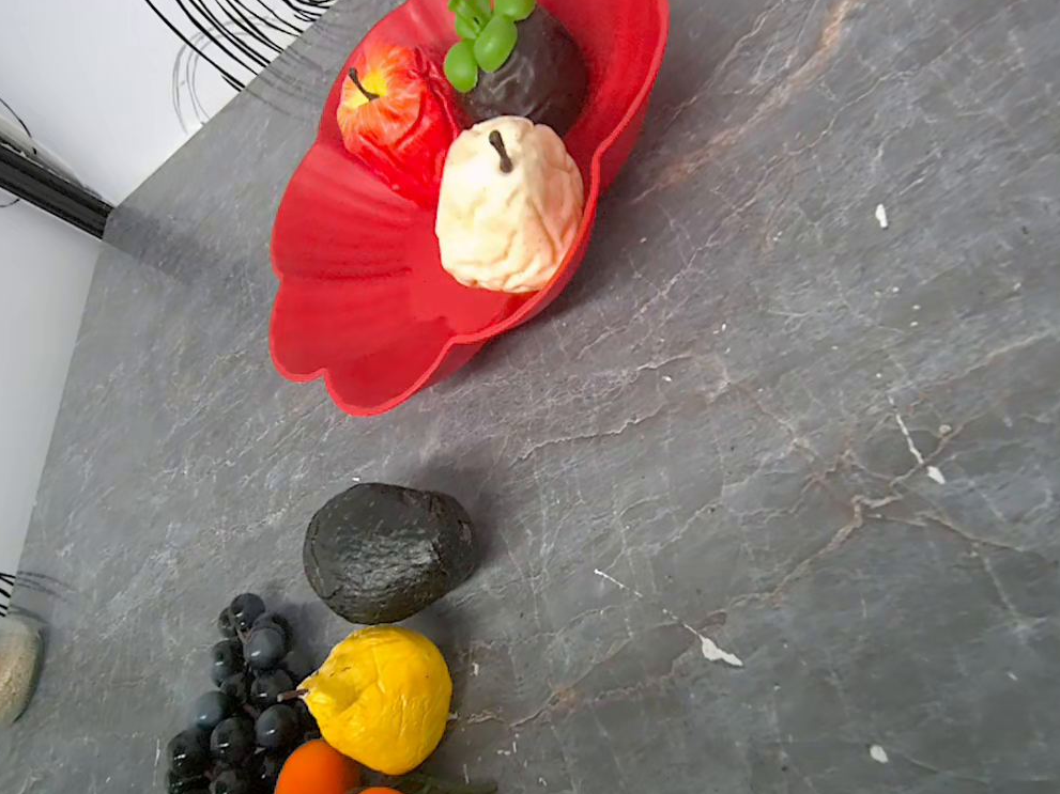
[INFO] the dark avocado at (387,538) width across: 6.9cm
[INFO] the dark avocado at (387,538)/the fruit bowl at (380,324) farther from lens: the fruit bowl
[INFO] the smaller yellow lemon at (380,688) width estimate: 5.3cm
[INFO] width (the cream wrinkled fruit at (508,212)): 5.6cm
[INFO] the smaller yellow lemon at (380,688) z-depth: 27.5cm
